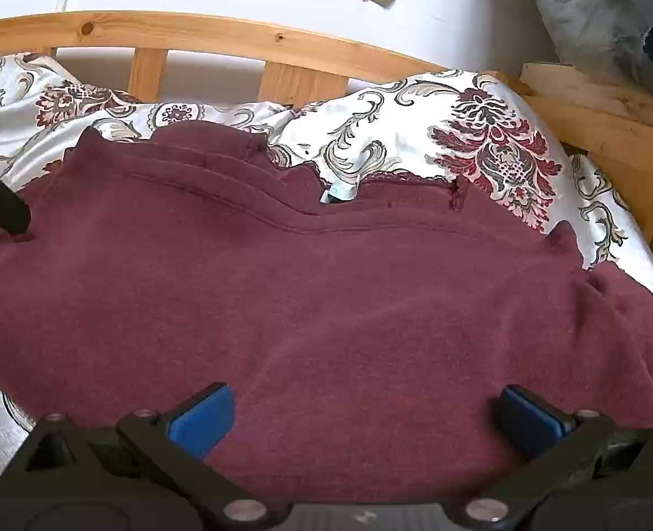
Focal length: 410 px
Which is farther away in this picture, the surface at [203, 33] or the sweatshirt near [335, 306]?
the surface at [203, 33]
What depth does the camera see the surface at [70, 95] at? Report lengths in cm.
41.6cm
What is the distance between the camera and the surface at [178, 332]? Report lengths in cm.
15.8cm
